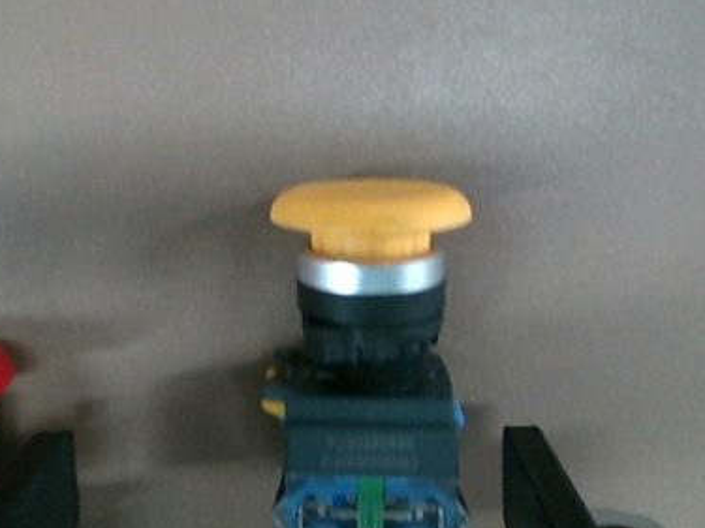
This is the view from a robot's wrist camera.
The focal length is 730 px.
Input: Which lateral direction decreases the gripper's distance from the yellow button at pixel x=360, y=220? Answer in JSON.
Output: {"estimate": "right"}
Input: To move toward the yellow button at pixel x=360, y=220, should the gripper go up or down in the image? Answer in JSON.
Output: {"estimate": "up"}
